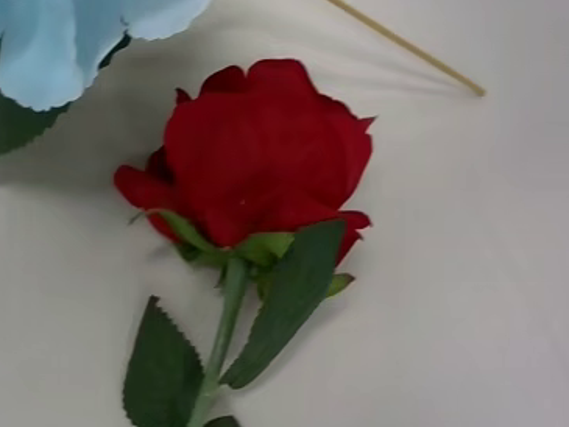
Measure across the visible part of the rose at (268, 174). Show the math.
True size ≈ 6.2 cm
Endpoints: (176, 102), (327, 220)
Apparent size = √((327 - 176)² + (220 - 102)²) = 192 px
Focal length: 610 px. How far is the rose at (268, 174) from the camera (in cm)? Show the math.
Distance = focal length × true size / apparent size = 610 × 6.2 / 192 = 19.7 cm
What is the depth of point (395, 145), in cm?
28.9
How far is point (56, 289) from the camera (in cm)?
22.4
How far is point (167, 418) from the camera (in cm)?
22.1
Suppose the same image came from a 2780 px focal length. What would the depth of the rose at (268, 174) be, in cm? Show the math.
Distance = focal length × true size / apparent size = 2780 × 6.2 / 192 = 89.8 cm
